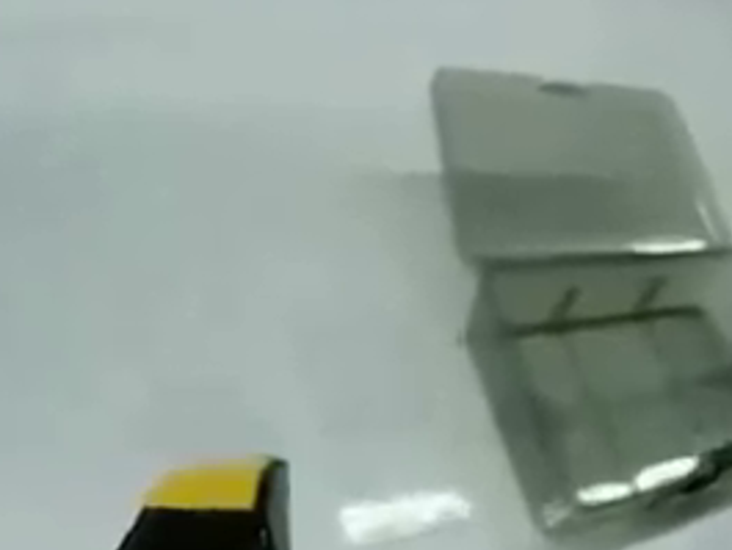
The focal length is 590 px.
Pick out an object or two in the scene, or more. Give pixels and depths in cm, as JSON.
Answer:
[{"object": "box", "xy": [639, 377], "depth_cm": 27.2}]

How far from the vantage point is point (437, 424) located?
25.1cm

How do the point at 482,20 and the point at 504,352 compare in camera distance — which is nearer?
the point at 504,352

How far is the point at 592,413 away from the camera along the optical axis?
25.7cm

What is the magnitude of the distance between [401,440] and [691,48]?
62.0cm

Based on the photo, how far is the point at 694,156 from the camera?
0.316 meters

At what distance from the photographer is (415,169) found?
36.3cm

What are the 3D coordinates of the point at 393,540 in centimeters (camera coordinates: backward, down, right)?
(-21.5, 10.3, 0.4)

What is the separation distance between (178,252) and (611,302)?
0.748 feet

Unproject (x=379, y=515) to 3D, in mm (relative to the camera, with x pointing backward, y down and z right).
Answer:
(-222, 95, 0)

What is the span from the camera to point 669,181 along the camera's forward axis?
1.020 feet

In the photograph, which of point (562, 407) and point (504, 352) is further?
point (562, 407)

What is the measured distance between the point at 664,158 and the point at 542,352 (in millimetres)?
149

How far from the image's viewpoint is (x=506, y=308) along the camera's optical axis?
0.893 ft

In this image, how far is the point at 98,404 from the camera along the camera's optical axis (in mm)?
237

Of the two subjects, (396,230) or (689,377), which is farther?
(396,230)

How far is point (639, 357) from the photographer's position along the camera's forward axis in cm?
28.0

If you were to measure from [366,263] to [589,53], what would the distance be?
1.220 ft
